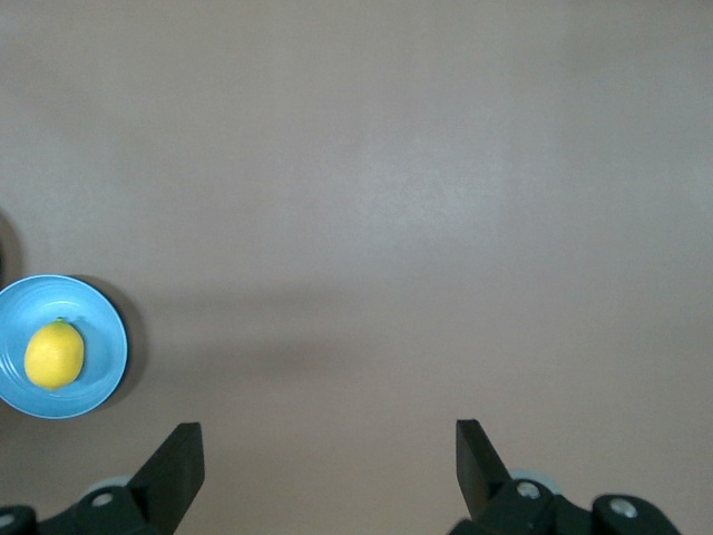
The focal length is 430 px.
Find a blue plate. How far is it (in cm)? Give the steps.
Position in the image: (38, 300)
Endpoints: (64, 276), (64, 417)
Apparent size = 417 − 276 = 141 px
True size ≈ 19.3 cm
Distance from the camera = focal length × true size ÷ apparent size = 430 × 19.3 ÷ 141 = 58.9 cm
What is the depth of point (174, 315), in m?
0.602
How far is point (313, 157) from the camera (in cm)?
59.1
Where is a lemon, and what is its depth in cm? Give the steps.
Position in the image: (56, 348)
Endpoints: (33, 335), (75, 377)
Apparent size = √((75 − 33)² + (377 − 335)²) = 59 px
True size ≈ 7.3 cm
Distance from the camera = focal length × true size ÷ apparent size = 430 × 7.3 ÷ 59 = 53.2 cm
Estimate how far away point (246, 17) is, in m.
0.577
